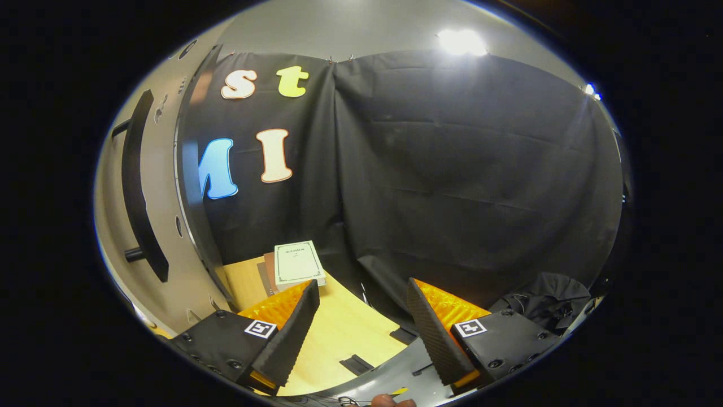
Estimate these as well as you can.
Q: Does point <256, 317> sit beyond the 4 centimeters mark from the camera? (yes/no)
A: Yes
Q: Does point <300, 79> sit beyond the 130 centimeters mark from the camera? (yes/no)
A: No
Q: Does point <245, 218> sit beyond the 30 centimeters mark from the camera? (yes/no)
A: Yes
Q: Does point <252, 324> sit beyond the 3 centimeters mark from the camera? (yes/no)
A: Yes
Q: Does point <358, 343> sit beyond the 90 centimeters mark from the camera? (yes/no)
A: No
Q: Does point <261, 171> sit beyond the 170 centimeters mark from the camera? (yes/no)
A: No
